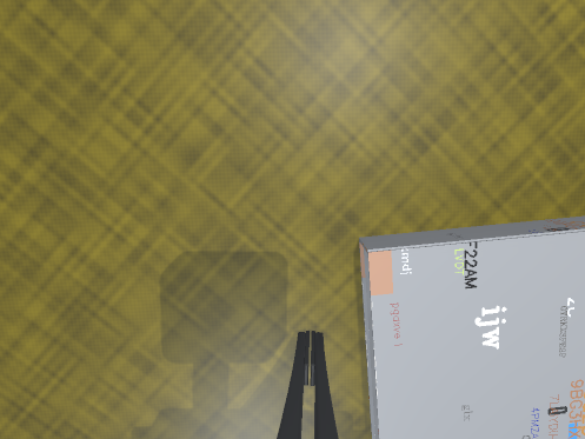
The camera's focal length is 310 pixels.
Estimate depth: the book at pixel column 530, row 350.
15.2 cm.
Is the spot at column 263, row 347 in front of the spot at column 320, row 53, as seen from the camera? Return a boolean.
False
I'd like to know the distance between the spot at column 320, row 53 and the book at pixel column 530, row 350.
18.1 cm.
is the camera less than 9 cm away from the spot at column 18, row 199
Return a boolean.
False
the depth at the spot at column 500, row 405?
15.9 cm.
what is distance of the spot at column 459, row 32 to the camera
14.1 cm.
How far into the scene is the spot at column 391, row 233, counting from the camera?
16.4 cm.
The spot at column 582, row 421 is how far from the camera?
16.1 cm.
